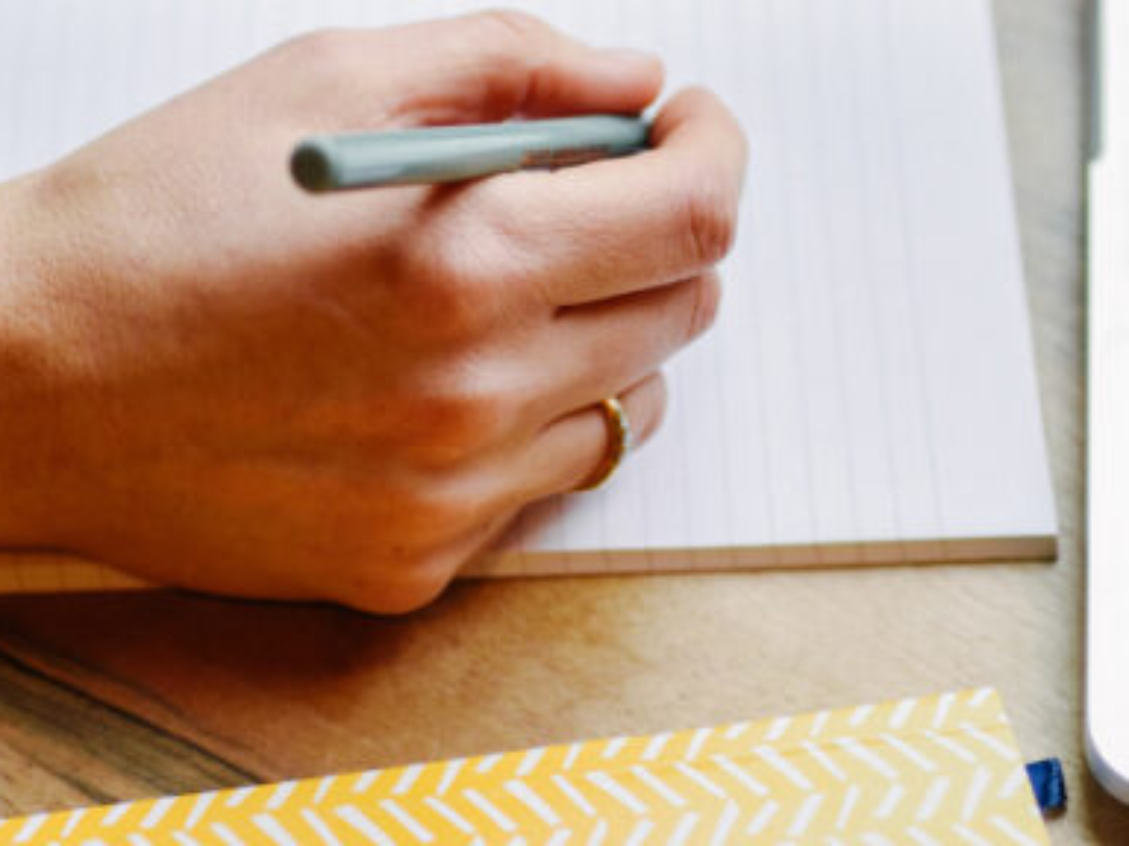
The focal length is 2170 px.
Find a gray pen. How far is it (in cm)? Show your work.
Location: (463, 151)
Edge pixels: (295, 165), (648, 133)
Size in pixels = √((648 - 295)² + (165 - 133)²) = 354 px
True size ≈ 7.0 cm
Distance from the camera = focal length × true size / size in pixels = 2170 × 7.0 / 354 = 42.9 cm
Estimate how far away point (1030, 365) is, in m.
0.492
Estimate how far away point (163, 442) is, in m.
0.466
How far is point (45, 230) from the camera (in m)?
0.466
